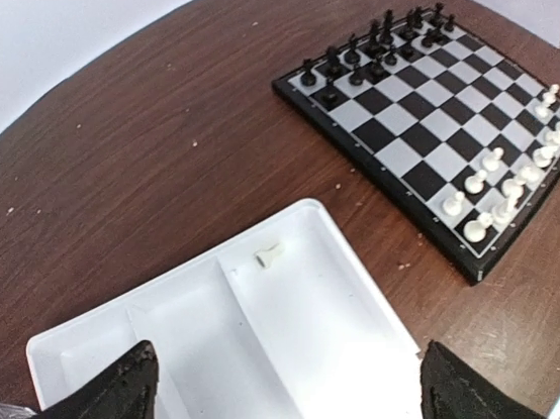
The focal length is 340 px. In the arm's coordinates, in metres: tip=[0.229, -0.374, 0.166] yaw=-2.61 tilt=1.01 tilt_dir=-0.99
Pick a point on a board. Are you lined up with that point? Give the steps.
Board: pixel (417, 127)
Spot straight below the gripper: (304, 377)
Offset right in the picture ~ 0.112 m
Offset up in the picture ~ 0.212 m
Picture right, in the arm's axes = (cos(yaw), sin(yaw)) = (cos(-2.61), sin(-2.61)) = (-0.862, -0.507)
Picture up, in the arm's axes = (-sin(yaw), cos(yaw)) = (0.507, -0.862)
Move = offset right * picture right + offset up * picture up = 0.112 * (-0.862, -0.507) + 0.212 * (0.507, -0.862) = (0.011, -0.240) m
Goal = tip + move = (0.229, -0.374) + (0.011, -0.240) = (0.240, -0.614) m
Distance to move = sqrt(0.011**2 + (-0.240)**2) = 0.240 m
Lined up (within 0.02 m)? 0.240 >= 0.02, so no
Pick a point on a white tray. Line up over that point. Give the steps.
White tray: pixel (299, 339)
Spot straight below the gripper: (304, 377)
Offset right in the picture ~ -0.004 m
Offset up in the picture ~ 0.029 m
Picture right, in the arm's axes = (cos(yaw), sin(yaw)) = (cos(-2.61), sin(-2.61)) = (-0.862, -0.507)
Picture up, in the arm's axes = (-sin(yaw), cos(yaw)) = (0.507, -0.862)
Move = offset right * picture right + offset up * picture up = -0.004 * (-0.862, -0.507) + 0.029 * (0.507, -0.862) = (0.018, -0.023) m
Goal = tip + move = (0.229, -0.374) + (0.018, -0.023) = (0.247, -0.397) m
Distance to move = sqrt(0.018**2 + (-0.023)**2) = 0.029 m
Lined up before the move (within 0.02 m)? 0.029 >= 0.02, so no
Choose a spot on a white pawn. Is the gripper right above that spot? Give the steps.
White pawn: pixel (474, 184)
Spot straight below the gripper: (304, 377)
Offset right in the picture ~ 0.149 m
Offset up in the picture ~ 0.143 m
Picture right, in the arm's axes = (cos(yaw), sin(yaw)) = (cos(-2.61), sin(-2.61)) = (-0.862, -0.507)
Picture up, in the arm's axes = (-sin(yaw), cos(yaw)) = (0.507, -0.862)
Move = offset right * picture right + offset up * picture up = 0.149 * (-0.862, -0.507) + 0.143 * (0.507, -0.862) = (-0.056, -0.199) m
Goal = tip + move = (0.229, -0.374) + (-0.056, -0.199) = (0.173, -0.573) m
Distance to move = sqrt((-0.056)**2 + (-0.199)**2) = 0.207 m
Lined up (within 0.02 m)? 0.207 >= 0.02, so no
